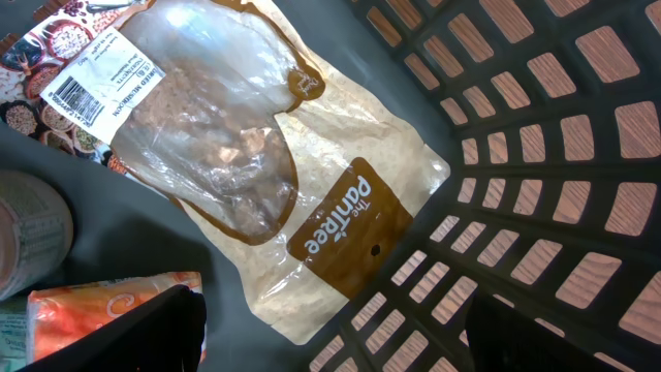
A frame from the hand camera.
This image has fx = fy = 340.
<question>Tell me the distance from the viewpoint to the white barcode label. Use cm. Roughly is fine. Leave out the unit.</question>
<answer>16</answer>
<question>How wide do my fingers need to spread to hold the white barcode label, in cm? Roughly is fine. Leave out the unit.</question>
<answer>5</answer>
<question>From the camera, how far is the orange packet, in cm? Roughly is fine. Leave out the unit.</question>
<answer>16</answer>
